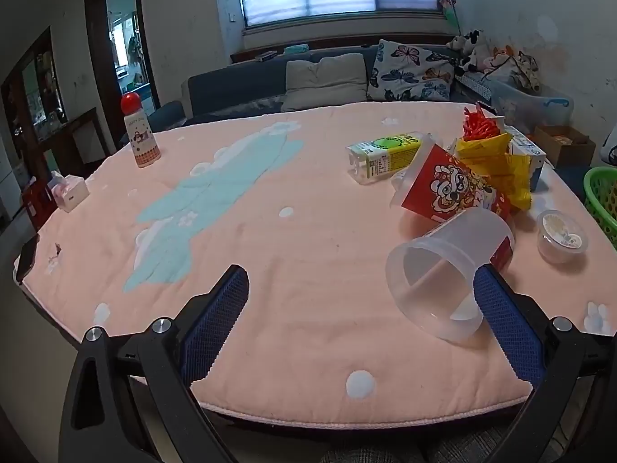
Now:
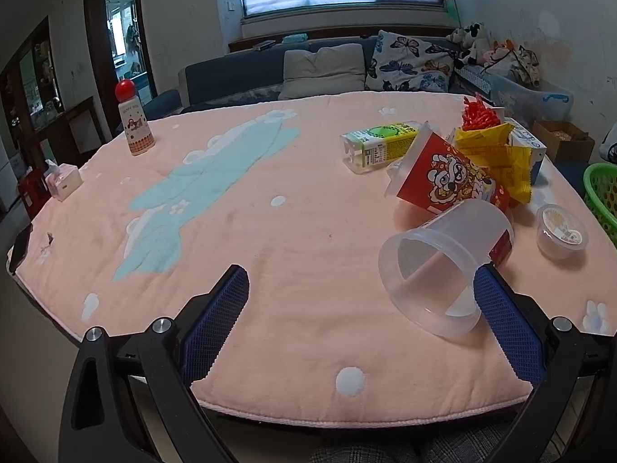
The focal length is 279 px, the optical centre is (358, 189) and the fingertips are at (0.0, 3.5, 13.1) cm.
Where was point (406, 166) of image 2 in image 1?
[410, 177]
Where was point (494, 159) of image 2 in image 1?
[495, 168]
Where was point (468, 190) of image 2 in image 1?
[470, 199]
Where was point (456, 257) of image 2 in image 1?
[459, 264]
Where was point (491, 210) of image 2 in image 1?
[492, 218]
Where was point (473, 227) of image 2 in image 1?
[475, 235]
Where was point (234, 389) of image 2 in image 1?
[247, 395]
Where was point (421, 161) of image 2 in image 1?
[424, 172]
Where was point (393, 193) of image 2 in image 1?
[398, 203]
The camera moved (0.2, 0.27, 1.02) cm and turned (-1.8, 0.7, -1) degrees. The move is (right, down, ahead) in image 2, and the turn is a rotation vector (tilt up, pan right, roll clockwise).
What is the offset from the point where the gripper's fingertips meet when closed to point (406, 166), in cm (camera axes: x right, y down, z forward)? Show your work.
Match in image 1: (410, 177)
Lens distortion: small
Corrected for the turn = (410, 177) rotated by (1.8, -0.7, 1) degrees = (407, 169)
Shift in y = 169 − 166 = 3 px, too small to triangulate
Estimated depth ≈ 25.1 cm
Right of the camera = (x − centre x) × depth ÷ focal length = (406 − 358) × 25.1 ÷ 279 = 4.3 cm
Down from the camera = (y − centre y) × depth ÷ focal length = (166 − 189) × 25.1 ÷ 279 = -2.1 cm
From the fingertips = (right, down, depth) − fingertips = (4.3, -2.1, 25.1) − (0.0, 3.5, 13.1) = (4.3, -5.6, 12.0) cm
Between the fingers? no
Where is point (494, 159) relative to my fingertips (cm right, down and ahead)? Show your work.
Match in image 1: (495, 168)
Lens distortion: too large to triangulate
Estimated depth ≈ 27.2 cm
Right of the camera ≈ 14.6 cm
Down from the camera ≈ -3.2 cm
From the fingertips = (right, down, depth) − fingertips = (14.6, -3.2, 27.2) − (0.0, 3.5, 13.1) = (14.6, -6.7, 14.1) cm
Between the fingers? no
